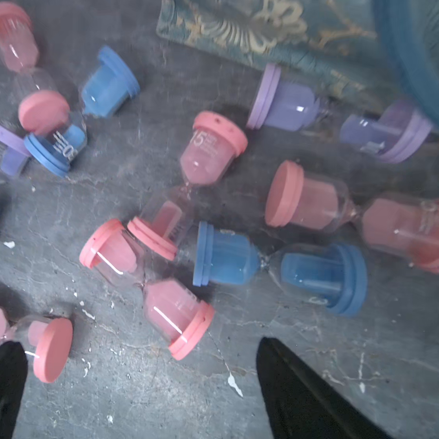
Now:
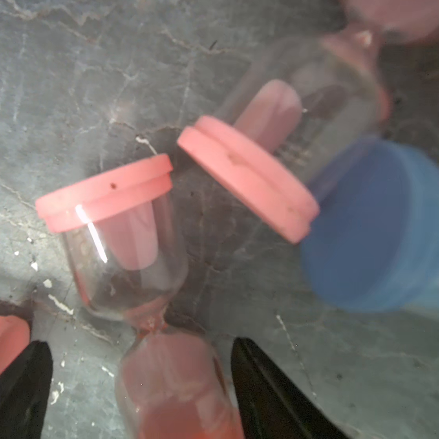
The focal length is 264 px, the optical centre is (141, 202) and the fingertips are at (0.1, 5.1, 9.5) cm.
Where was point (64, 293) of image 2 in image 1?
[90, 308]
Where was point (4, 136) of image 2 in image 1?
[62, 232]
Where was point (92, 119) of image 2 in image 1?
[101, 221]
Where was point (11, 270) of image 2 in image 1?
[63, 298]
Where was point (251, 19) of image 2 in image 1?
[162, 178]
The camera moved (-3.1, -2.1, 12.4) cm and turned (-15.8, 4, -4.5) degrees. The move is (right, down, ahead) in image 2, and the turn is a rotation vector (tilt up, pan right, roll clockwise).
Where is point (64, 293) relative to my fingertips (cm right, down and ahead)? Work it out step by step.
Same point in image 1: (90, 308)
Lens distortion: small, but non-square pixels can throw off triangulation
Depth: about 11.5 cm
Right of the camera: about -3.3 cm
Down from the camera: about 3.7 cm
From the fingertips = (right, down, depth) - fingertips = (-3.3, 3.7, 11.5) - (0.1, 5.1, 9.5) = (-3.4, -1.4, 2.0) cm
Would the fingertips close on that exact spot? no
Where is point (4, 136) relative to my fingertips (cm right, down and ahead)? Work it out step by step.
Same point in image 1: (62, 232)
Lens distortion: small
Without the rotation = (62, 232) rotated by (15.8, -4, 4.5) degrees = (41, 151)
Parallax in x = 41 - 4 = 37 px
Pixels from centre = 41 - 141 = -100 px
Depth = (focal length * move right - pixels from centre * move ahead) / parallax = (264 * (-3.1) - (-100) * 12.4) / 37 = (-818.4 - (-1240)) / 37 = 421.6 / 37 = 11.4 cm
Right of the camera: about -5.9 cm
Down from the camera: about -2.7 cm
From the fingertips = (right, down, depth) - fingertips = (-5.9, -2.7, 11.4) - (0.1, 5.1, 9.5) = (-6.0, -7.8, 1.9) cm
Would the fingertips close on that exact spot? no
